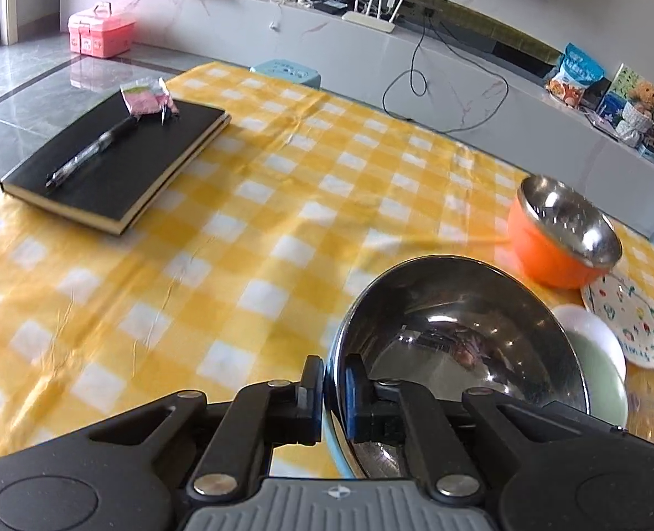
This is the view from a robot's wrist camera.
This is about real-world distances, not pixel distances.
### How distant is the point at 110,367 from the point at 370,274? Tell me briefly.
It comes to 8.5 in.

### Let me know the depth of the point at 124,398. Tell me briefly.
The point at 124,398 sits about 8.7 in away.

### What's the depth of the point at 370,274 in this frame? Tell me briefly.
I'd estimate 13.5 in.

